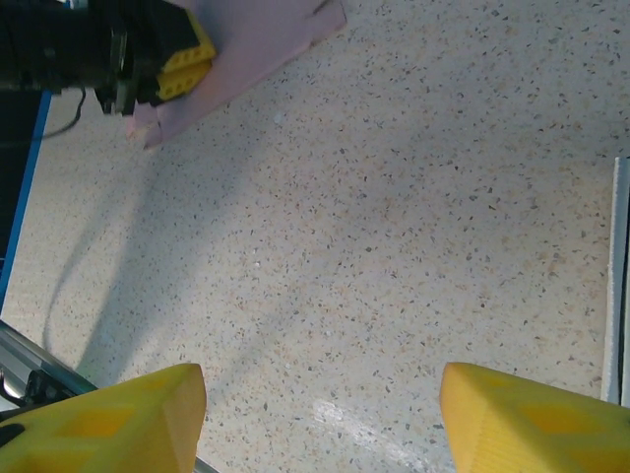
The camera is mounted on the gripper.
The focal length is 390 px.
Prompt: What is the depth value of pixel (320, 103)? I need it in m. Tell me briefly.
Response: Pixel (320, 103) has a depth from the camera of 0.292 meters.

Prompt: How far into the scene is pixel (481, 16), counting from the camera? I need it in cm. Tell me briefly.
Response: Pixel (481, 16) lies at roughly 23.4 centimeters from the camera.

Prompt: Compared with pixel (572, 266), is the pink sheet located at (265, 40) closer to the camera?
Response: no

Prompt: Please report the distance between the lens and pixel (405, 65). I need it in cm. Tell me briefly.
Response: Pixel (405, 65) is at a depth of 25.7 centimeters.

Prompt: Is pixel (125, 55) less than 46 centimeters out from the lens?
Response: yes

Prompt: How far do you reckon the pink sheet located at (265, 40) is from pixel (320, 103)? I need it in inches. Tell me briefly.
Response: The 3D distance between the pink sheet located at (265, 40) and pixel (320, 103) comes to 3.8 inches.

